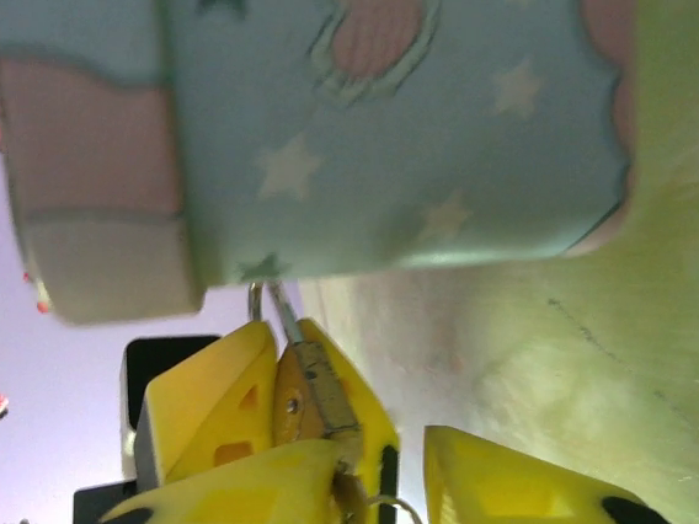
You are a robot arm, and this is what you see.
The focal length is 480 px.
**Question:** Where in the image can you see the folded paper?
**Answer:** Not visible.

**Question:** Locate the brass-gold padlock with one point.
**Answer:** 308,393

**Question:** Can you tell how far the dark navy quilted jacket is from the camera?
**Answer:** Not found.

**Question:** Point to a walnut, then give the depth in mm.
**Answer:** Not in this picture.

